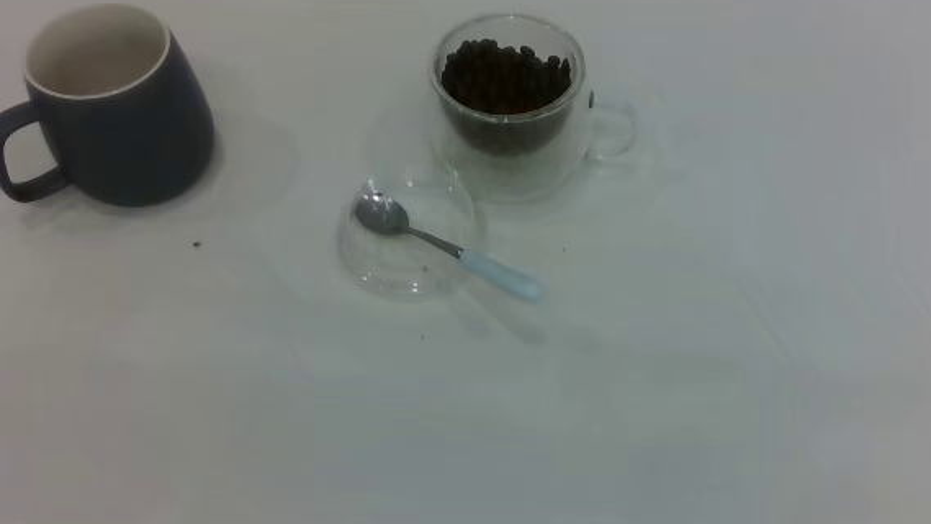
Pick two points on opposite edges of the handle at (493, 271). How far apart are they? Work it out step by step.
Real span ≈ 5.3 cm
Opposite edges: (460, 254), (540, 295)
Span in the image = √((540 - 460)² + (295 - 254)²) = 90 px
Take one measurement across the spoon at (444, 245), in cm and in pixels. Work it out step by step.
Real span ≈ 12.4 cm
Opposite edges: (357, 201), (541, 294)
Span in the image = √((541 - 357)² + (294 - 201)²) = 206 px
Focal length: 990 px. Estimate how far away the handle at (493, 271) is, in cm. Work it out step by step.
Distance from the camera = focal length × real span / span in the image = 990 × 5.3 / 90 = 58.3 cm
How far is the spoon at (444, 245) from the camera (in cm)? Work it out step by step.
Distance from the camera = focal length × real span / span in the image = 990 × 12.4 / 206 = 59.6 cm
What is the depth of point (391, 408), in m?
0.52
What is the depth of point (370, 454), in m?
0.51
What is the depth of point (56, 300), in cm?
54.6
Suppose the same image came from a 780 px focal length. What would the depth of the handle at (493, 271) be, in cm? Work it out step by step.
Distance from the camera = focal length × real span / span in the image = 780 × 5.3 / 90 = 45.9 cm
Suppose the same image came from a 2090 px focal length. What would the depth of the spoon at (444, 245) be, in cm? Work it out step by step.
Distance from the camera = focal length × real span / span in the image = 2090 × 12.4 / 206 = 125.8 cm
